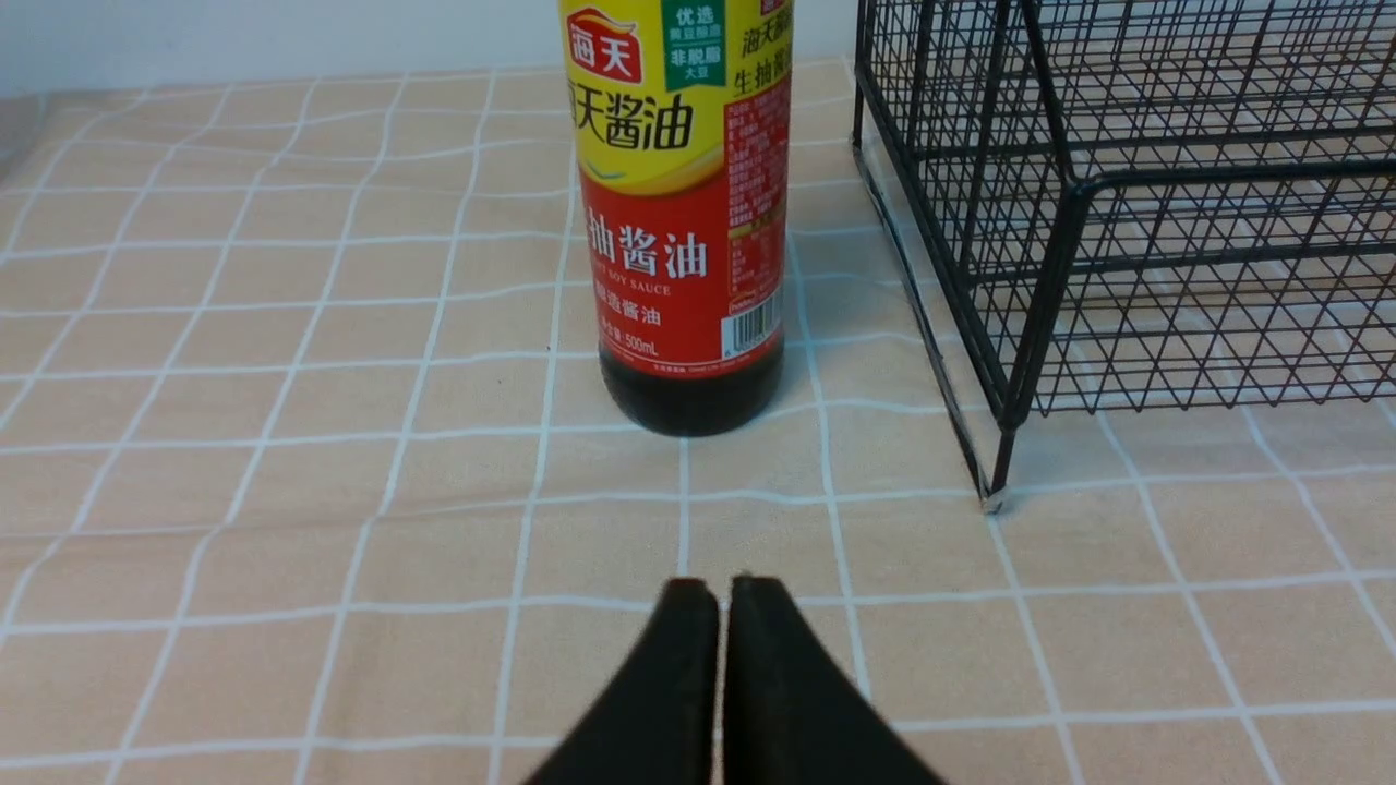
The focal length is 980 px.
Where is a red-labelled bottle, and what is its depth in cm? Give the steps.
Location: (681, 217)
Endpoints: (586, 218), (785, 218)
Span in pixels = 785 - 586 = 199 px
True span ≈ 5.9 cm
Depth = focal length * true span / span in pixels = 980 * 5.9 / 199 = 29.1 cm
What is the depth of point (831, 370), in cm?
35.8
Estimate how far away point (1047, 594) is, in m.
0.286
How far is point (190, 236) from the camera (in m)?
0.435
